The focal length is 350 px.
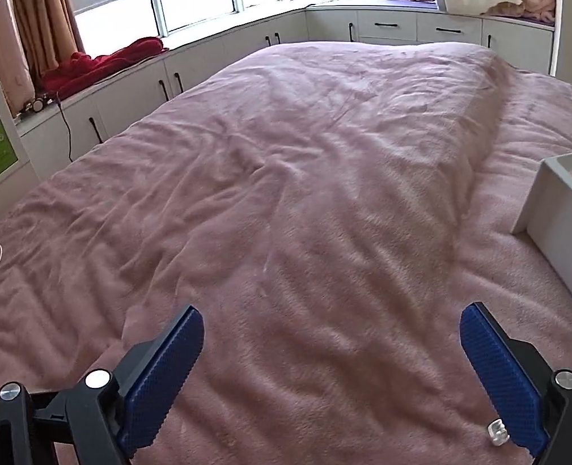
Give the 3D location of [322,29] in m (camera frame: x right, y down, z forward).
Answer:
(0.196, -1.240, 1.864)

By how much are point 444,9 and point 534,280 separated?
165.6cm

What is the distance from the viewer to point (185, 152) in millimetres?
629

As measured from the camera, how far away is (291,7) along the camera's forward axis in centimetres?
190.1

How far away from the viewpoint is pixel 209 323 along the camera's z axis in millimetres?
310

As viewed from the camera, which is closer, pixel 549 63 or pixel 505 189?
pixel 505 189

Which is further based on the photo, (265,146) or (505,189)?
(265,146)

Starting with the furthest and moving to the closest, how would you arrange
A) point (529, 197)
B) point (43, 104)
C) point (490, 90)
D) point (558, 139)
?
1. point (43, 104)
2. point (490, 90)
3. point (558, 139)
4. point (529, 197)

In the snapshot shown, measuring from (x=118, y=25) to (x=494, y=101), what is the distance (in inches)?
77.60

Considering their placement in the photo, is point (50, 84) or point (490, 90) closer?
point (490, 90)

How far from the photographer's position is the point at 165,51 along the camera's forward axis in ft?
4.201

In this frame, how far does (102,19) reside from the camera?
148.6 cm

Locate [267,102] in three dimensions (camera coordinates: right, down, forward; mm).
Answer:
(-45, -284, 731)

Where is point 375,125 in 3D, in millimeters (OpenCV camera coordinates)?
(133, -163, 500)

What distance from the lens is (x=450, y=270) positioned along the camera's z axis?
0.311 m

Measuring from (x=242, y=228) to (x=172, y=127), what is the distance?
0.434 metres

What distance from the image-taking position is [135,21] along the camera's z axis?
5.456 feet

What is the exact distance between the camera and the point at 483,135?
453 millimetres

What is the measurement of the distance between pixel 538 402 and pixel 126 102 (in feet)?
4.838

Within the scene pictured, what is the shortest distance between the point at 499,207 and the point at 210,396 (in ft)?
1.165

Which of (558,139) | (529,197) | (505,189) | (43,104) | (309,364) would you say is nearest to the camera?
(309,364)

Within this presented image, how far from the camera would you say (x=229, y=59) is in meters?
1.562

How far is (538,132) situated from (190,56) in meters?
1.415
